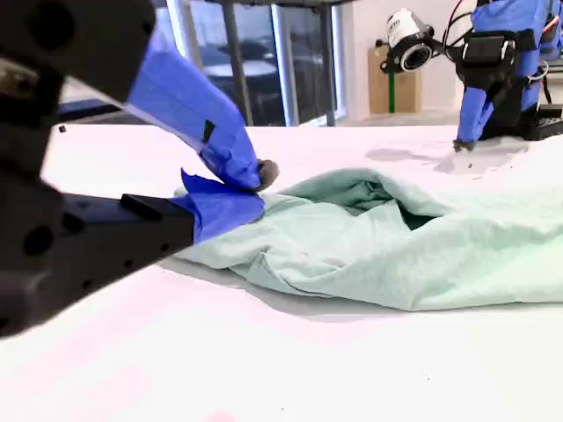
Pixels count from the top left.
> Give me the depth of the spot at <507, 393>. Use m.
Estimated at 0.123 m.
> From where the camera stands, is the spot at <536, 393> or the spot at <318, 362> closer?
Looks like the spot at <536, 393>.
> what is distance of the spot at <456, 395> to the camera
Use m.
Close to 0.124 m.
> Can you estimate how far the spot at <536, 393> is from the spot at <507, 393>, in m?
I get 0.009 m.
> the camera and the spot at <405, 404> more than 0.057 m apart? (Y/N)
Y.
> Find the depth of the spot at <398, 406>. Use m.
0.121 m, roughly.
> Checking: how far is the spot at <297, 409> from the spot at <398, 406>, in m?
About 0.032 m, straight-line.
